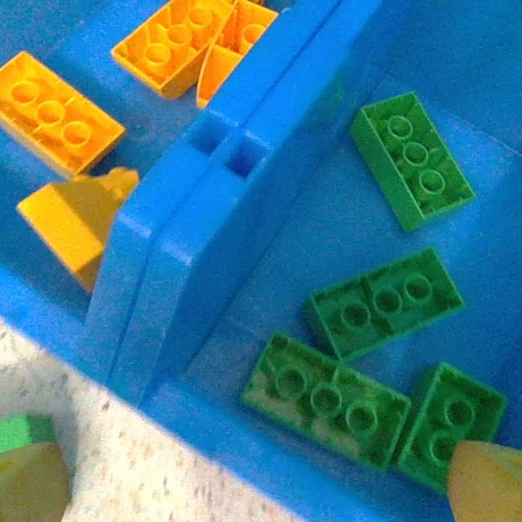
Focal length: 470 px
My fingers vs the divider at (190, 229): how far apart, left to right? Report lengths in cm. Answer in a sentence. The horizontal offset in the image from the tool tip to the divider at (190, 229) is 1.5 cm to the left.
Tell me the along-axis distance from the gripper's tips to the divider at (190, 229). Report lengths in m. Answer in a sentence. Looking down the gripper's axis, the fingertips are behind the divider at (190, 229) by 0.036 m.
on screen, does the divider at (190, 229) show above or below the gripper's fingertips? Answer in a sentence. In the photo, the divider at (190, 229) is above the gripper's fingertips.
